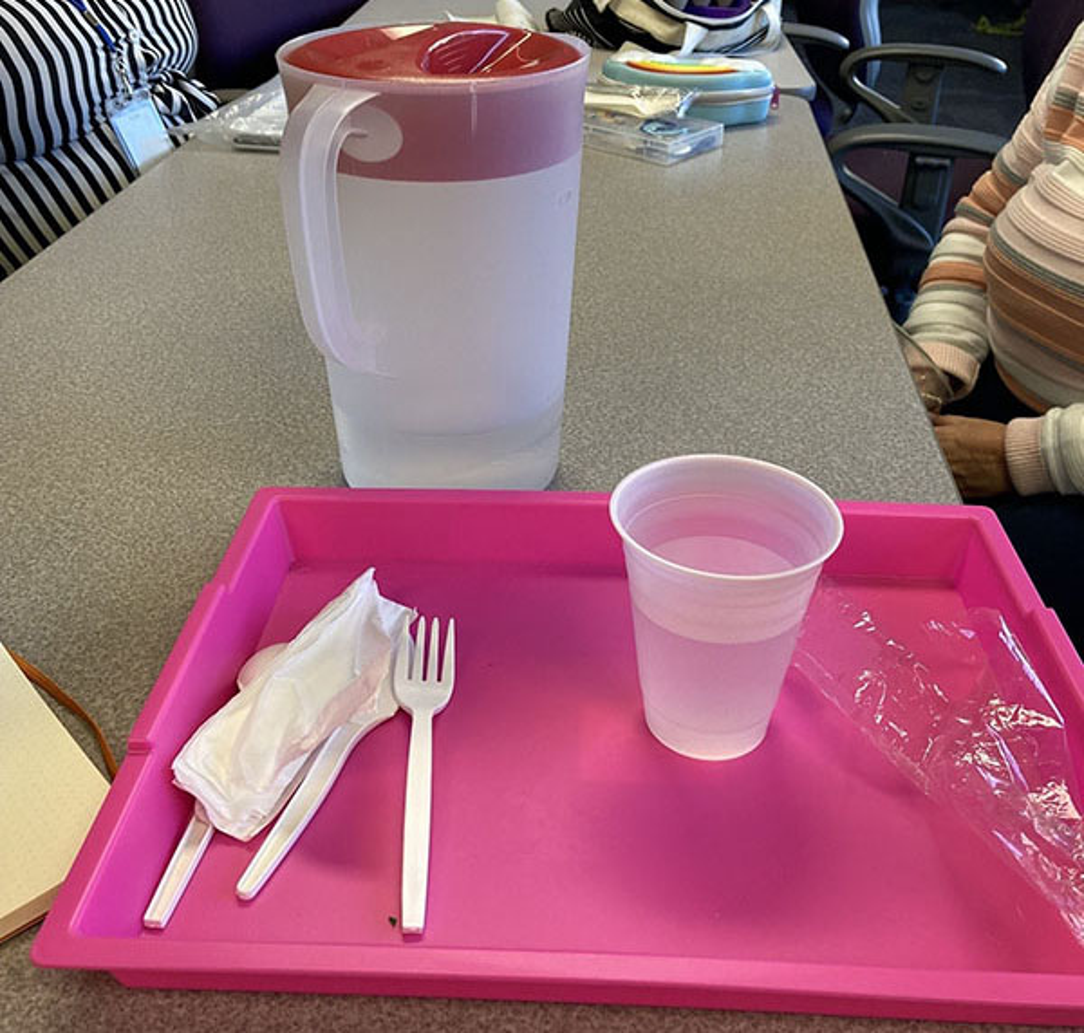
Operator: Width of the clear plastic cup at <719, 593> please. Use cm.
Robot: 7.6 centimetres
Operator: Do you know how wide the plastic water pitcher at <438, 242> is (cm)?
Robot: 13.1 centimetres
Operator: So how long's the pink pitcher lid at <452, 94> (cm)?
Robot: 13.3 centimetres
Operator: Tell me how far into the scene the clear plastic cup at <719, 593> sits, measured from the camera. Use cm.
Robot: 57.0 centimetres
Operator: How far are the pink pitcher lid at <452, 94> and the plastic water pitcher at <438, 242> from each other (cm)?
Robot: 7.0 centimetres
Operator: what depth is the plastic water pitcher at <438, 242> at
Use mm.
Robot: 653 millimetres
